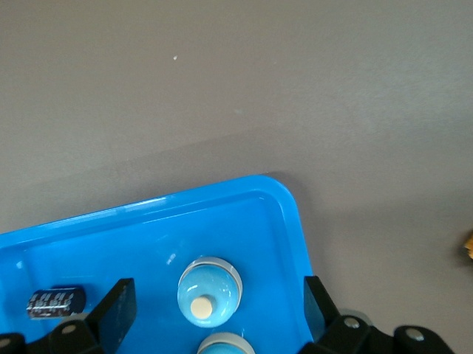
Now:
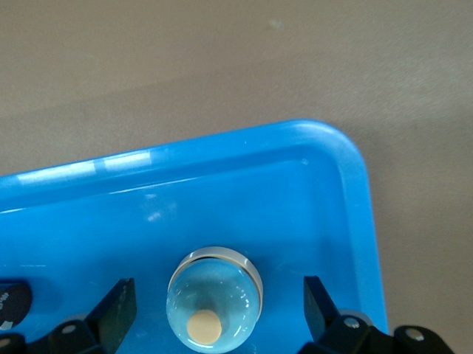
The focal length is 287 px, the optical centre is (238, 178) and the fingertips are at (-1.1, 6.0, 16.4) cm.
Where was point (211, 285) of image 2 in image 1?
[205, 282]
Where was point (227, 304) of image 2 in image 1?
[216, 294]
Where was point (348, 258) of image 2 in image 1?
[291, 260]
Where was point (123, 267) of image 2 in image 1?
[148, 273]
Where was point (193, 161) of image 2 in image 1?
[188, 205]
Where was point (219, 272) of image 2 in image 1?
[211, 273]
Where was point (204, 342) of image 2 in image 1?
[201, 318]
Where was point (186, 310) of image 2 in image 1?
[189, 298]
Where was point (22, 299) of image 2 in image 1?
[80, 297]
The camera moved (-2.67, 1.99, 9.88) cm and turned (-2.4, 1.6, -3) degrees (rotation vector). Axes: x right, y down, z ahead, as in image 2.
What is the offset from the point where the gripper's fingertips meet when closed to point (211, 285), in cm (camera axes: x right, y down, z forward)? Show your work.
In image 1: (205, 282)
Lens distortion: small
Without the rotation = (205, 282) rotated by (2.4, -1.6, 3) degrees = (192, 267)
Parallax in x = 192 - 211 = -19 px
Pixels from centre = 192 - 238 = -46 px
Depth = (focal length * move right - pixels from centre * move ahead) / parallax = (287 * (-2.67) - (-46) * 9.88) / (-19) = (-766.29 - (-454.48)) / (-19) = -311.81 / (-19) = 16.4 cm
Right of the camera = (x - centre x) * depth / focal length = (211 - 238) * 16.4 / 287 = -1.5 cm
Down from the camera = (y - centre y) * depth / focal length = (285 - 178) * 16.4 / 287 = 6.1 cm
Offset = (right, down, depth) - fingertips = (-1.5, 6.1, 16.4) - (-1.1, 6.0, 16.4) = (-0.4, 0.1, 0.0) cm
Would the fingertips close on that exact spot? yes
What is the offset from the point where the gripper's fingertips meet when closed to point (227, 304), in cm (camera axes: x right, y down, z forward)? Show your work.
In image 1: (216, 294)
Lens distortion: small
Without the rotation = (216, 294) rotated by (2.4, -1.6, 3) degrees = (203, 279)
Parallax in y = 279 - 304 = -25 px
Pixels from centre = 279 - 178 = 101 px
Depth = (focal length * move down - pixels from centre * move ahead) / parallax = (287 * 1.99 - 101 * 9.88) / (-25) = (571.13 - 997.88) / (-25) = -426.75 / (-25) = 17.1 cm
Right of the camera = (x - centre x) * depth / focal length = (227 - 238) * 17.1 / 287 = -0.7 cm
Down from the camera = (y - centre y) * depth / focal length = (304 - 178) * 17.1 / 287 = 7.5 cm
Offset = (right, down, depth) - fingertips = (-0.7, 7.5, 17.1) - (-1.1, 6.0, 16.4) = (0.4, 1.5, 0.7) cm
Would the fingertips close on that exact spot? maybe
